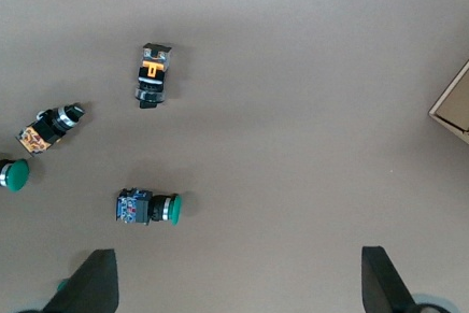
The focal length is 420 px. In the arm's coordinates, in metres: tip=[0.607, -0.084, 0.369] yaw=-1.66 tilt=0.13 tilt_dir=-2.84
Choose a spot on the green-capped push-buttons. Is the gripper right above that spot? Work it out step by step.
Green-capped push-buttons: at (147, 209)
Going straight down, the gripper lands at: (240, 80)
Gap right in the image ≈ -0.123 m
Gap up in the image ≈ -0.160 m
Image right, in the arm's axes = (cos(yaw), sin(yaw)) = (cos(-1.66), sin(-1.66)) = (-0.089, -0.996)
Image up, in the arm's axes = (-sin(yaw), cos(yaw)) = (0.996, -0.089)
Move = gap right · image right + gap up · image up = -0.123 · (-0.089, -0.996) + (-0.160) · (0.996, -0.089) = (-0.148, 0.137) m
Goal = tip + move = (0.607, -0.084) + (-0.148, 0.137) = (0.459, 0.053) m
Length of the move = √((-0.148)² + 0.137²) = 0.202 m
Lined up (within 0.02 m)? 0.202 ≥ 0.02, so no
